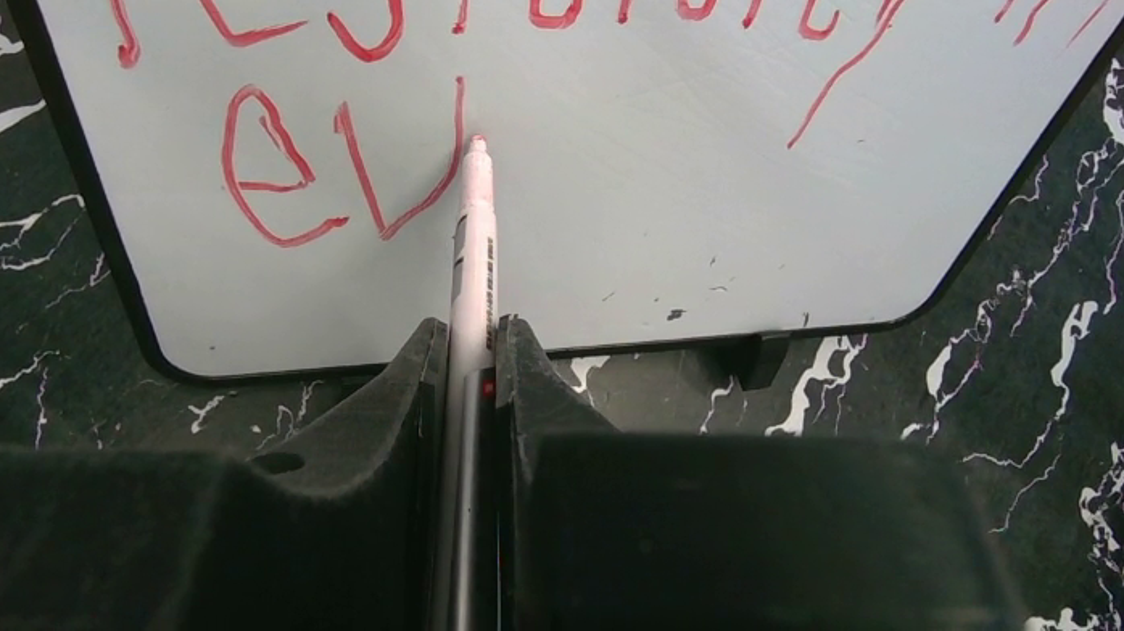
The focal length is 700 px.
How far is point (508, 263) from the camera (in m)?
0.22
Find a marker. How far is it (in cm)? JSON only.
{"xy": [467, 453], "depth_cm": 11.4}
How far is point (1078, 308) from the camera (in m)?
0.35
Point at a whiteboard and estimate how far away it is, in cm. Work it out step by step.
Position in the image: (762, 136)
Edge pixels: (76, 117), (1052, 117)
Span in pixels = 1052 - 76 = 976 px
Actual span ≈ 28.4 cm
Depth = focal length × actual span / span in pixels = 700 × 28.4 / 976 = 20.4 cm
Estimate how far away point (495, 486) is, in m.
0.11
